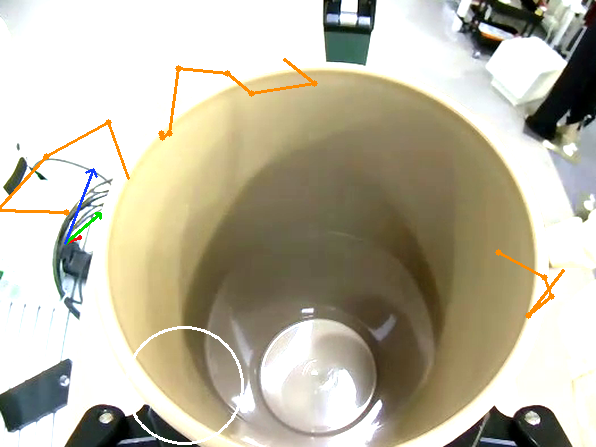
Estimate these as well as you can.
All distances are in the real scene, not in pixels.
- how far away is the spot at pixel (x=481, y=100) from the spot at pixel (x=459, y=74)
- Roughly 0.23 metres.
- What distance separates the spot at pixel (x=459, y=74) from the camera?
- Roughly 2.17 metres.
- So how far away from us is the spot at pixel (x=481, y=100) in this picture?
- Roughly 2.06 metres.
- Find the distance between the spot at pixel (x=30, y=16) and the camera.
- Roughly 2.31 metres.
